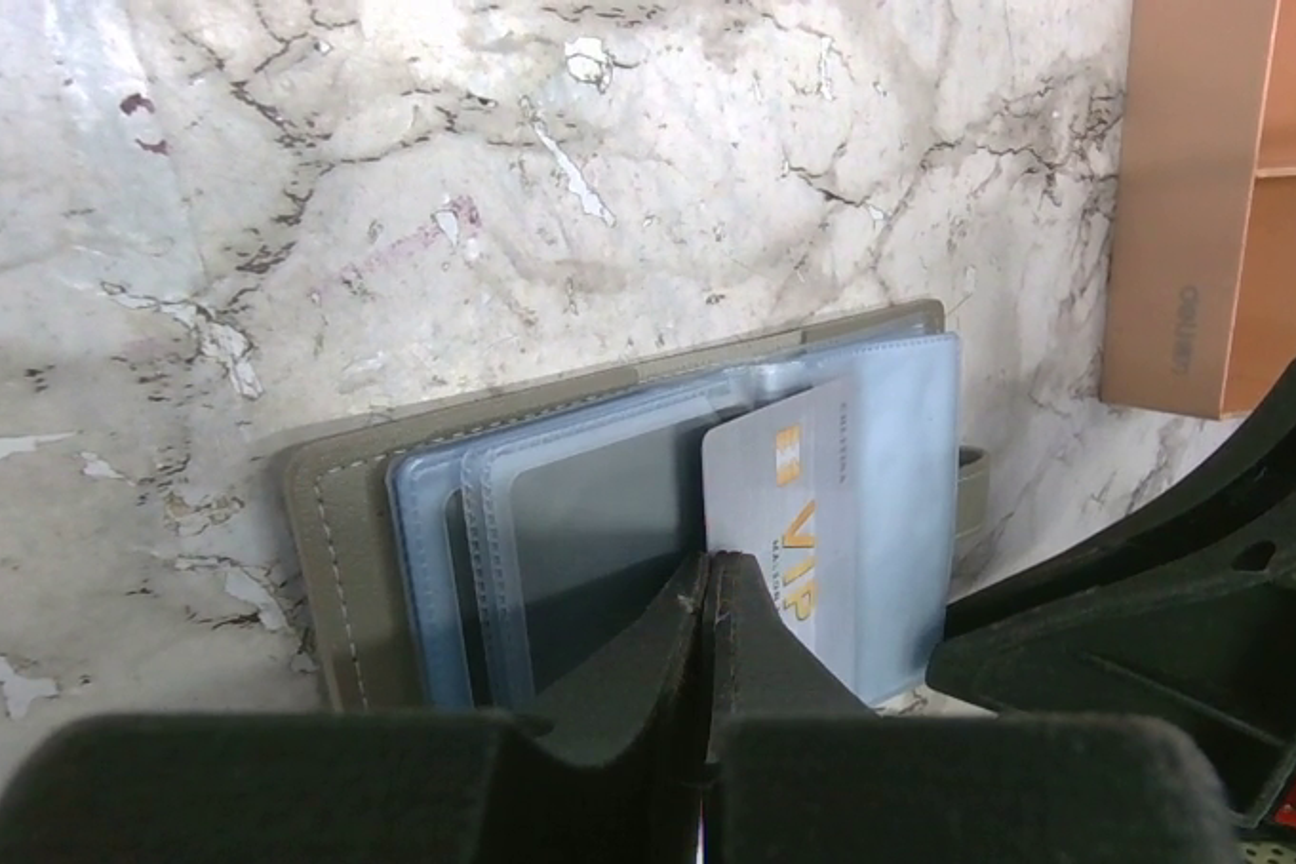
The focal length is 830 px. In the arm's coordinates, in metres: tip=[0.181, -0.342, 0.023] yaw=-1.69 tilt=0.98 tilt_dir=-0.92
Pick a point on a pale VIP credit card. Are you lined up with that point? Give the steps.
Pale VIP credit card: at (777, 467)
Where the gripper would land if lowered vertically: (660, 550)
Gap right in the image ≈ 0.021 m
Gap up in the image ≈ 0.015 m
Image right, in the arm's axes = (cos(yaw), sin(yaw)) = (cos(-1.69), sin(-1.69)) = (-0.119, -0.993)
Image up, in the arm's axes = (-sin(yaw), cos(yaw)) = (0.993, -0.119)
Move = gap right × image right + gap up × image up = 0.021 × (-0.119, -0.993) + 0.015 × (0.993, -0.119) = (0.012, -0.023) m
New position = tip + move = (0.181, -0.342) + (0.012, -0.023) = (0.193, -0.365) m
Distance to move = √(0.012² + (-0.023)²) = 0.026 m
Lined up (within 0.02 m)? 0.026 ≥ 0.02, so no
